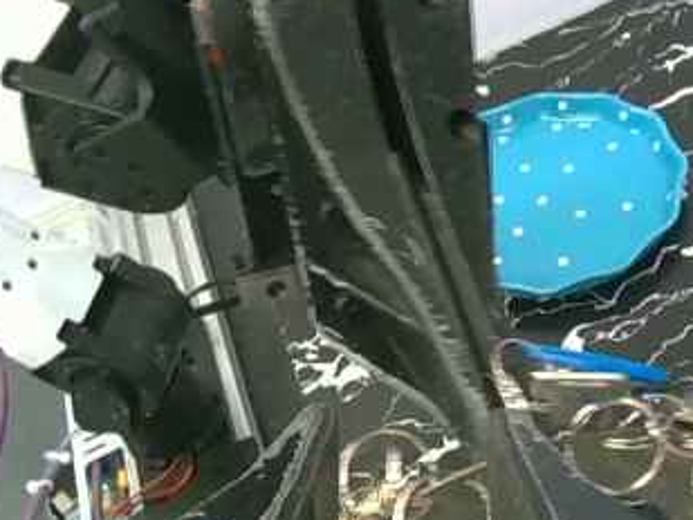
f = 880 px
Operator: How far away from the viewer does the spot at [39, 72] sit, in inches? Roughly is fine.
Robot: Roughly 13 in from the viewpoint.
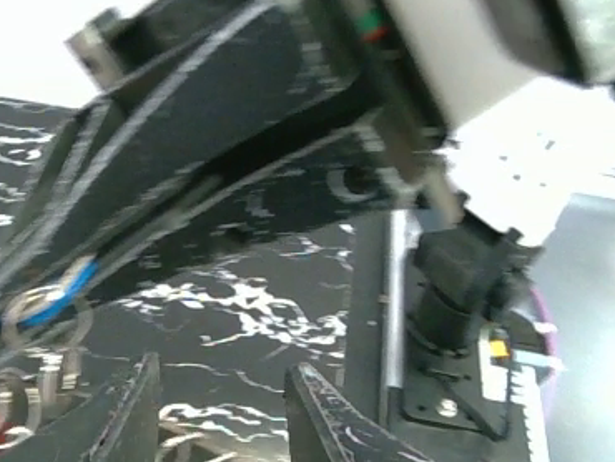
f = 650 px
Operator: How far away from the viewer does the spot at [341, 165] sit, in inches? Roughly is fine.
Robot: Roughly 5 in from the viewpoint.
